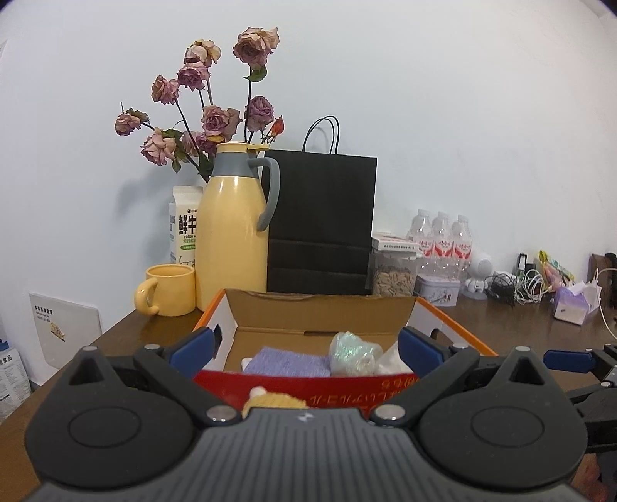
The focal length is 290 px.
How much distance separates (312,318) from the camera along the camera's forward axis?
0.454 metres

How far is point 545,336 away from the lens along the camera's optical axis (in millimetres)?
447

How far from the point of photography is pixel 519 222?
74.1cm

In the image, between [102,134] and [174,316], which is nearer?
[174,316]

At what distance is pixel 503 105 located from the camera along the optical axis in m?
0.667

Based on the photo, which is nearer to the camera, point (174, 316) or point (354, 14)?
point (174, 316)

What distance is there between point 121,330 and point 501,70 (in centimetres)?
123.4

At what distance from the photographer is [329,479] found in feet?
0.131

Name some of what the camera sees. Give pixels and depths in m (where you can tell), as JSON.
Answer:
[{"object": "plush", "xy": [270, 402]}, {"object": "milk carton", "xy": [183, 224], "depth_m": 0.546}]

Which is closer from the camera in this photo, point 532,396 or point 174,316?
point 532,396

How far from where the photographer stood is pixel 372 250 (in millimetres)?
632

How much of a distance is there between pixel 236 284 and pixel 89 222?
0.621 m

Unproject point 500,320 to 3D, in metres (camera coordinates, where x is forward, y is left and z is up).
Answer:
(0.550, -0.452, -0.145)

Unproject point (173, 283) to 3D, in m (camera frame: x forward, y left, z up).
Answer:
(0.461, 0.230, -0.043)

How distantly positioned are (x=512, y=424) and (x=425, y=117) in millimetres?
818

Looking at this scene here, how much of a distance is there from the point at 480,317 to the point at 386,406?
2.104 ft

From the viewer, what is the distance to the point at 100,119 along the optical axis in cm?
65.2

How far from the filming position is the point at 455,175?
2.345ft
